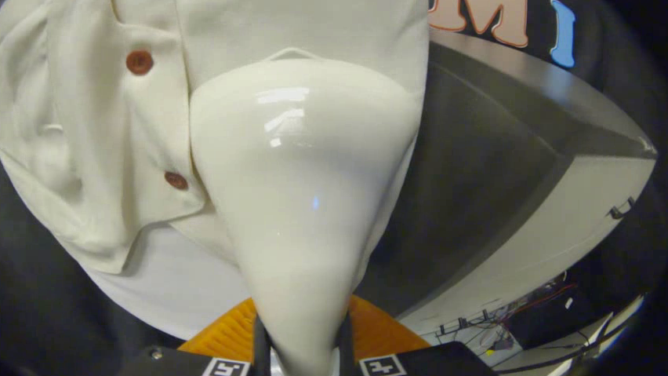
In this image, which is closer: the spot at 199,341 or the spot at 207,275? Comparing the spot at 199,341 and the spot at 207,275, the smaller distance from the camera belongs to the spot at 199,341.
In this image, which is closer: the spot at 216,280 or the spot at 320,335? Comparing the spot at 216,280 and the spot at 320,335, the smaller distance from the camera belongs to the spot at 320,335.
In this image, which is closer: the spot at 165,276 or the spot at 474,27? Comparing the spot at 165,276 and the spot at 474,27, the smaller distance from the camera belongs to the spot at 165,276.
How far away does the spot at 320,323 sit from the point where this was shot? The camera sees the spot at 320,323 at a depth of 9.6 centimeters.
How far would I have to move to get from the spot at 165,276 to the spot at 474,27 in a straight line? The distance separating the spot at 165,276 and the spot at 474,27 is roughly 72.3 centimeters.
